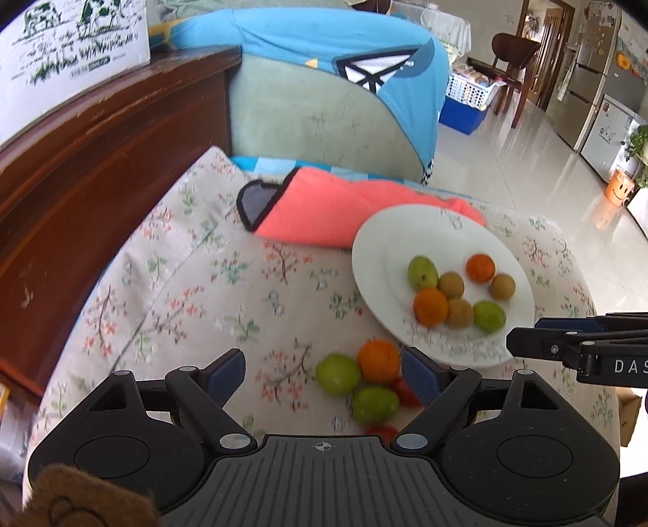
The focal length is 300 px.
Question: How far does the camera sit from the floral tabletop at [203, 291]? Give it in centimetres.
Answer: 26.6 centimetres

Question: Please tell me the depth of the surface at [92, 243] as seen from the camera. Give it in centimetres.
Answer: 21.5 centimetres

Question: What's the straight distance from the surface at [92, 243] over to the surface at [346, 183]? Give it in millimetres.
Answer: 296 millimetres

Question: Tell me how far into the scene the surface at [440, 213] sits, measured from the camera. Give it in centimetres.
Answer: 34.6 centimetres

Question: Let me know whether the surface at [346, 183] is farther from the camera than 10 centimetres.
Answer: yes

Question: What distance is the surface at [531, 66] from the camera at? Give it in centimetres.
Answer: 143.8 centimetres

